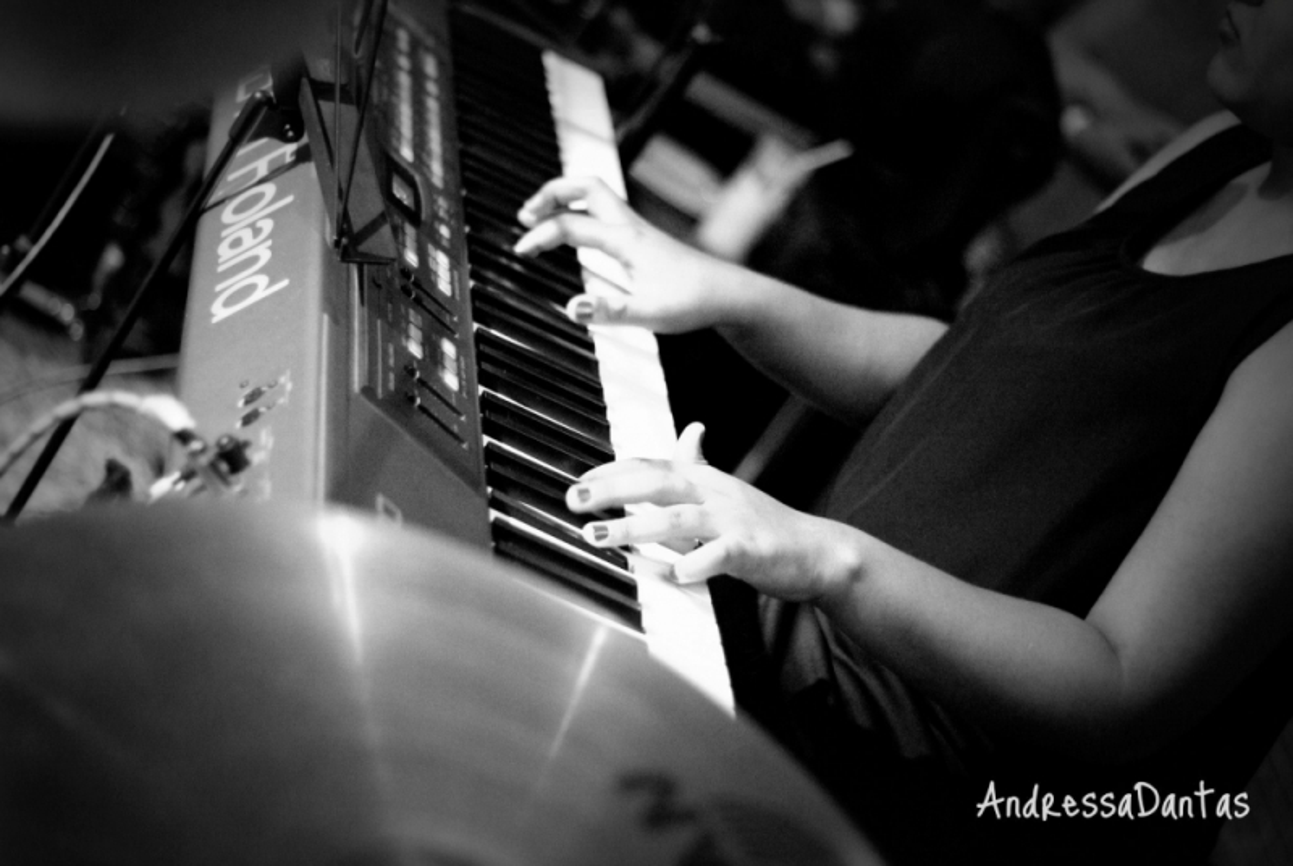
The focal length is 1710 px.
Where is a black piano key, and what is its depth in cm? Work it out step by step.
Pixel: (569, 574)
Endpoints: (493, 530), (640, 613)
Apparent size = √((640 - 493)² + (613 - 530)²) = 169 px
True size ≈ 9.0 cm
Depth = focal length × true size / apparent size = 1710 × 9.0 / 169 = 91.1 cm
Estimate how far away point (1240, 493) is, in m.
0.92
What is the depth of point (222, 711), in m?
0.60
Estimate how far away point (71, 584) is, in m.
0.60
